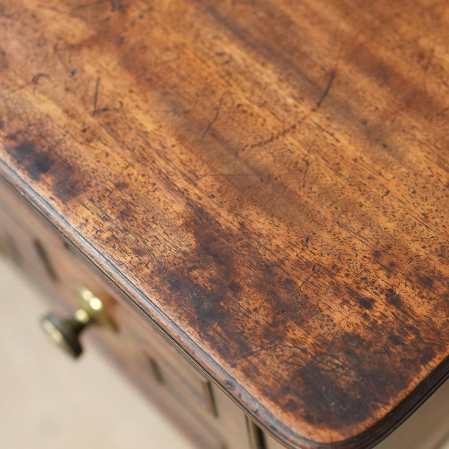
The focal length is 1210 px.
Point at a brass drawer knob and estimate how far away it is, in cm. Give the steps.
Location: (76, 323)
Endpoints: (51, 342), (102, 302)
Size in pixels = √((102 - 51)² + (342 - 302)²) = 65 px
Actual size ≈ 3.0 cm
Depth = focal length · actual size / size in pixels = 1210 · 3.0 / 65 = 55.8 cm
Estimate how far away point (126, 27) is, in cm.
52.3
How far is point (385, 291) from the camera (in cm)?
47.4
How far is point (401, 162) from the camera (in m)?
0.498
